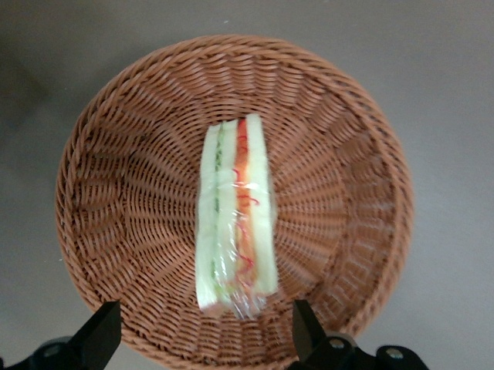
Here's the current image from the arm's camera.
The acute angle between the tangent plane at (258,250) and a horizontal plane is 18 deg.
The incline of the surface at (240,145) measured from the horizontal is 48 deg.
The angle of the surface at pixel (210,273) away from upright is 64 deg.
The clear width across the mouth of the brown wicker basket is 270 mm.
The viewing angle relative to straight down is 8 deg.
